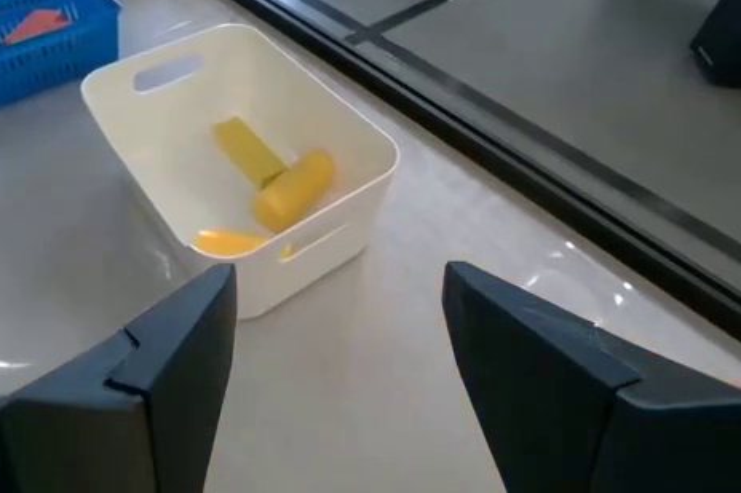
Which vertical direction in the frame gets the yellow block at 259,163 over to the white bin at 237,78?
Answer: up
In which horizontal direction must the white bin at 237,78 be translated to be centred in the frame?
Answer: right
Check this for me: is the white bin at 237,78 narrower than 8 cm? Write 1 for yes and 0 for no.
Answer: 0
